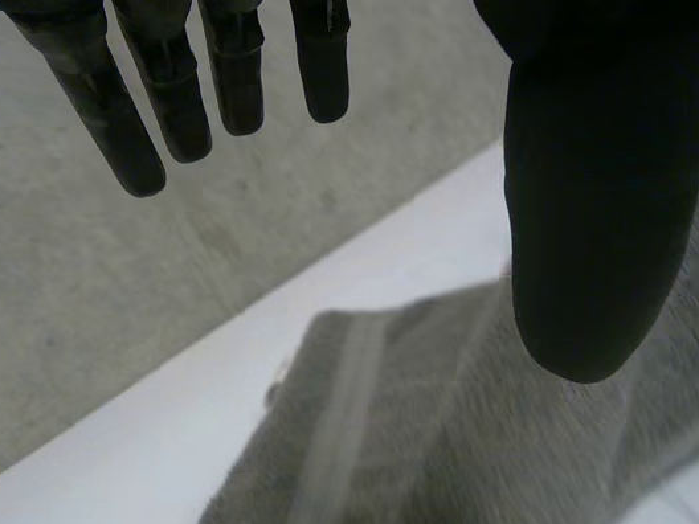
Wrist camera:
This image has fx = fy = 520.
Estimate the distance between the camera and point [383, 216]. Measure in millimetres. It's about 840 millimetres away.
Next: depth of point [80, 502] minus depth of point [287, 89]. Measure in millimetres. Looks like -306 millimetres.
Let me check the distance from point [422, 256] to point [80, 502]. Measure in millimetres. Somewhere around 420 millimetres.
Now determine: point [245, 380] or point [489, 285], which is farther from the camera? Point [245, 380] is more distant.
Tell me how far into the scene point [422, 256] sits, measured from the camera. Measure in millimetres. Looks like 599 millimetres.
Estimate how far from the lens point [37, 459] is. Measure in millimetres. Around 557 millimetres.
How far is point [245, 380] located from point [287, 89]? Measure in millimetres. Straight line: 434 millimetres.
